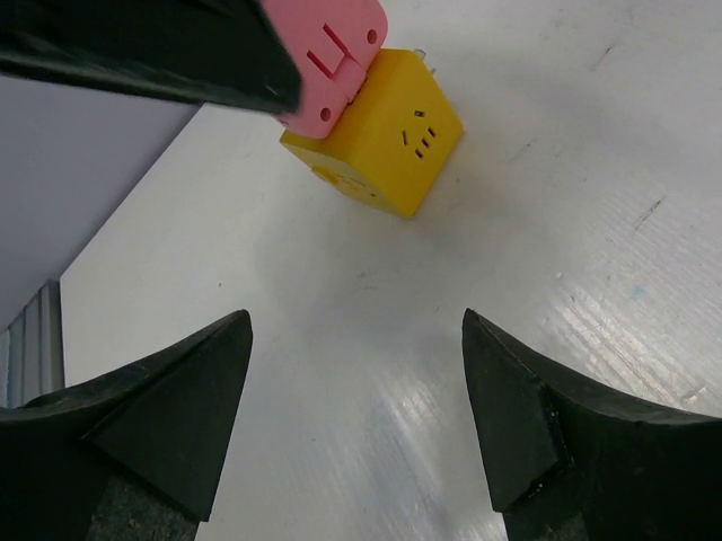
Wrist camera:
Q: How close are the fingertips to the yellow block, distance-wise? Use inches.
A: 3.6 inches
